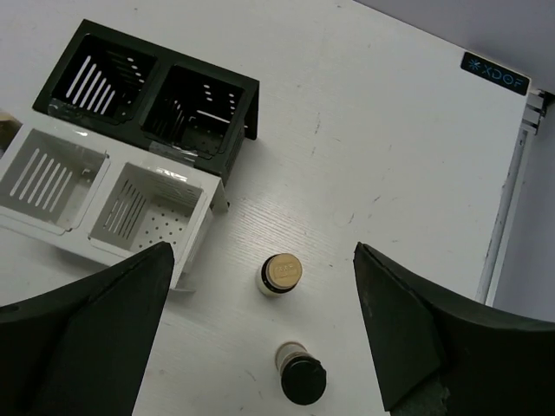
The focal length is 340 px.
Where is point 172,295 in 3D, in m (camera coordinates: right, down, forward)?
(-0.127, 0.100, 0.407)

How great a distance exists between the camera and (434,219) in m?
0.46

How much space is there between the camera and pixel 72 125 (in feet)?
1.02

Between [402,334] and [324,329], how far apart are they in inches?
13.23

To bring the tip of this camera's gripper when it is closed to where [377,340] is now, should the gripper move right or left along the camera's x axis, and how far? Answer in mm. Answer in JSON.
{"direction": "right", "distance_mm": 41}

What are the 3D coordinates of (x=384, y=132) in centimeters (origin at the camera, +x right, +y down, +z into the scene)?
(15.2, -11.5, 48.1)

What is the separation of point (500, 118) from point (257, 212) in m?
0.40

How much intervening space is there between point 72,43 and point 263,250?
0.979 feet

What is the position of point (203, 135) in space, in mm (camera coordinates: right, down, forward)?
(-94, -98, 431)

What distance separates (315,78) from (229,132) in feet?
0.76

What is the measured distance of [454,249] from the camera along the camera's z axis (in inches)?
17.72

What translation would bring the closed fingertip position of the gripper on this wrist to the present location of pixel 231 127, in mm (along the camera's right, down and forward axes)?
(-38, -98, 173)

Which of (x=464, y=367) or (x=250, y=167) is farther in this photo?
(x=250, y=167)

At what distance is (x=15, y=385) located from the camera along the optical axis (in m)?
0.06

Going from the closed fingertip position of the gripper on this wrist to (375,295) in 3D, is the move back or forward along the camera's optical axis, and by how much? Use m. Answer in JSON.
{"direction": "back", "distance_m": 0.030}

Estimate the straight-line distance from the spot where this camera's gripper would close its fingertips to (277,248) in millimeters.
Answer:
283

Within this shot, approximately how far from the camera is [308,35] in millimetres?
508

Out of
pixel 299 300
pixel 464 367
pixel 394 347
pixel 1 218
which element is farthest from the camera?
pixel 299 300

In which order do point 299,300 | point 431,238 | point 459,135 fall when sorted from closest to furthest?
point 299,300 → point 431,238 → point 459,135

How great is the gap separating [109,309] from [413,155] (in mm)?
463

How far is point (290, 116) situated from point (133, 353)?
412 millimetres

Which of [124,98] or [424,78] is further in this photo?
[424,78]

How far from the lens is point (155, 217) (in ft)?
1.32

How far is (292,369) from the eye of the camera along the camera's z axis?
0.30 m

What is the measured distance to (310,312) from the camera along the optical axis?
0.41m

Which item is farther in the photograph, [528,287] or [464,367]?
[528,287]

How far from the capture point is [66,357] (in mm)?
75
